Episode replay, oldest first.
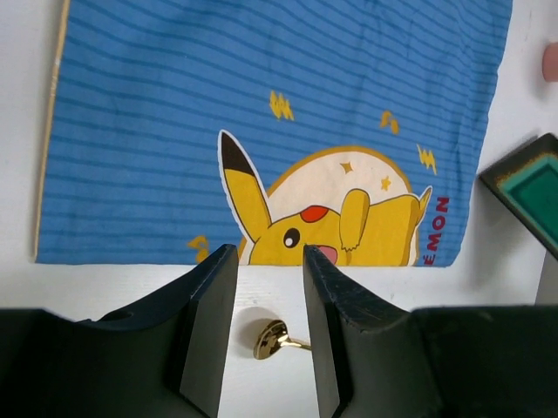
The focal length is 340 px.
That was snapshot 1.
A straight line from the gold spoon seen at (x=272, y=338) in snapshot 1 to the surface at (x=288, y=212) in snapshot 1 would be 0.12 m long.
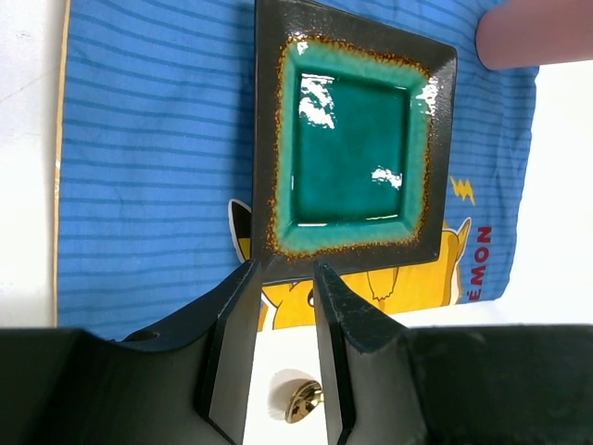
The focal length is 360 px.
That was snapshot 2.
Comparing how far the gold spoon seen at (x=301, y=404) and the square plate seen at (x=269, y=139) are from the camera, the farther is the gold spoon.
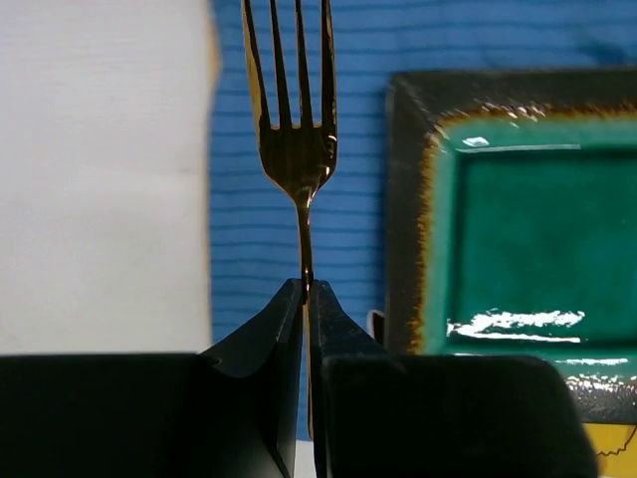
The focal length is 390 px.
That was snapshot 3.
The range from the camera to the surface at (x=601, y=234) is 0.22 m.
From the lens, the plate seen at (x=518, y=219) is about 0.23 m away.
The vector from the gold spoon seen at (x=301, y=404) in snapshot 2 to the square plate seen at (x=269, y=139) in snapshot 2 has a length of 0.23 m.
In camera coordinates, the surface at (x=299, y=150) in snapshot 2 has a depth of 0.29 m.
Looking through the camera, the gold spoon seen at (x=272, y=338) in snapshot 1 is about 0.31 m away.
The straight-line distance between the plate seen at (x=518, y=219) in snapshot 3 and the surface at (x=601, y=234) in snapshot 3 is 0.05 m.
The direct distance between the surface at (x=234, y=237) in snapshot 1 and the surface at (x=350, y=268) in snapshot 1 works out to 0.15 m.
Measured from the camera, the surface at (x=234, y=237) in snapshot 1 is 0.28 m away.
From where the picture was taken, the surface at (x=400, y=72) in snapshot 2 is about 0.32 m away.
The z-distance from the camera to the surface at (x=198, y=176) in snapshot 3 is 0.25 m.
